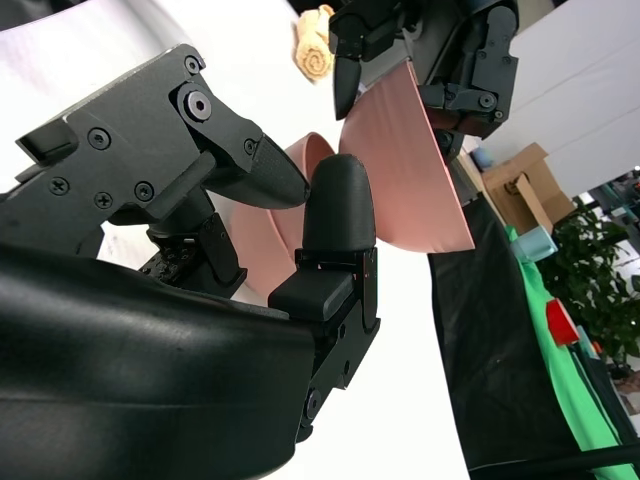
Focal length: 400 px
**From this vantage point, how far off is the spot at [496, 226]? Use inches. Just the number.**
40.5

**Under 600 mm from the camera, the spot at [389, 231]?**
Yes

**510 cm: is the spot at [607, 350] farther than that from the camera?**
No

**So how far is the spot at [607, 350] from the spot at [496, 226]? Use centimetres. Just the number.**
304.6

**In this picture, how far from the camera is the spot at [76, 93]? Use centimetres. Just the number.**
23.0

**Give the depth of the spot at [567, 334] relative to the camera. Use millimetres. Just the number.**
813

